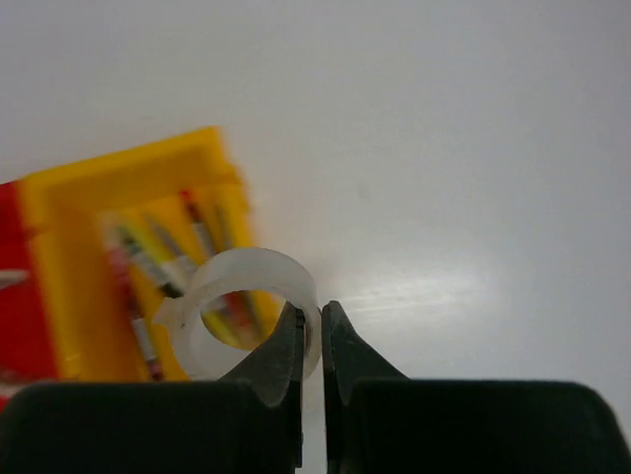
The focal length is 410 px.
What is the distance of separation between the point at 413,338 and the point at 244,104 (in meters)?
0.224

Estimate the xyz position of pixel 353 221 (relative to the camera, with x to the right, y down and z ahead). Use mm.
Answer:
(29, -12, 318)

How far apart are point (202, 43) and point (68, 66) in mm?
109

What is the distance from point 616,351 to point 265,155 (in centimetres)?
30.7

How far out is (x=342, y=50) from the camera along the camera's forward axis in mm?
340

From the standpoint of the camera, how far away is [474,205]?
1.053ft

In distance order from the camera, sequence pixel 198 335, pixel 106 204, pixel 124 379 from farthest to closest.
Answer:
1. pixel 106 204
2. pixel 124 379
3. pixel 198 335

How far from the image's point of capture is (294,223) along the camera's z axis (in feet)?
1.039

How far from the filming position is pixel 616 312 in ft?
1.015

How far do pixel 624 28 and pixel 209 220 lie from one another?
1.248 feet

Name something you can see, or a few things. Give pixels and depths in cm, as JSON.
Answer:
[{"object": "translucent white tape roll", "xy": [230, 280], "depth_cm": 13.3}, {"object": "yellow container", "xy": [125, 164], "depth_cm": 24.7}]

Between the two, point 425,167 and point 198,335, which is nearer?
point 198,335

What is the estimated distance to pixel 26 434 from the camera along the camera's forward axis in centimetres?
3.2

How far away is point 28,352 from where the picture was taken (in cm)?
29.6

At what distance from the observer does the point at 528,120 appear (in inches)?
13.12

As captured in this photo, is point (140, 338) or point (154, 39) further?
point (154, 39)

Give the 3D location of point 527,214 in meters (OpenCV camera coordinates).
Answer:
(0.166, -0.017, 0.320)

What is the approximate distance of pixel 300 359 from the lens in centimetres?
9.1
